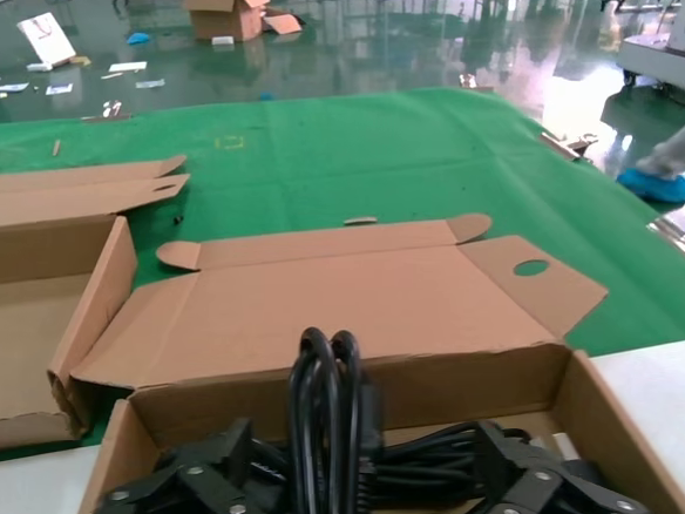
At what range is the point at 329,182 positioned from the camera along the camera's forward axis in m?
0.533

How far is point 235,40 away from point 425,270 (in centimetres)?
404.3

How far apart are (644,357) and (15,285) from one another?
0.507 m

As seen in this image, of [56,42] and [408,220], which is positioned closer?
[408,220]

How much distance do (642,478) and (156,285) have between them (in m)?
0.341

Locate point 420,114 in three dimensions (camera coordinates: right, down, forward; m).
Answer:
(0.116, -0.212, 0.684)

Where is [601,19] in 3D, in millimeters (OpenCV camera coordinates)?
(2415, -2219, 4249)

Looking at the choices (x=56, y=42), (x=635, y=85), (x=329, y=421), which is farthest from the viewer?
(x=56, y=42)

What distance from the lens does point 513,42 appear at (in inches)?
148.78

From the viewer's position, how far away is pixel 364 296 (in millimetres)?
340

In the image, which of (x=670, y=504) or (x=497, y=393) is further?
(x=497, y=393)

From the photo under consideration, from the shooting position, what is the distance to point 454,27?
4.159 m

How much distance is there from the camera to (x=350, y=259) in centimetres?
39.8

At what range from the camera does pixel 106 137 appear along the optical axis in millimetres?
647

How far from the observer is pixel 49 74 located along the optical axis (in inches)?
129.84

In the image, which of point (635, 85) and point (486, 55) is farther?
point (486, 55)

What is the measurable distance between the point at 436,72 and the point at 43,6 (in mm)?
4654

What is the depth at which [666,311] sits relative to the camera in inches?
14.06

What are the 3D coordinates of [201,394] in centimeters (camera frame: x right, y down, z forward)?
(-7.9, 7.7, 25.5)

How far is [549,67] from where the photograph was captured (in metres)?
3.282

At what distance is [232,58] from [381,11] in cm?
197.0

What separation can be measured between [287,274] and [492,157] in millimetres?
328

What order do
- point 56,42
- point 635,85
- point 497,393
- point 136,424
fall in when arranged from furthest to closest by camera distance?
point 56,42 > point 635,85 > point 497,393 > point 136,424
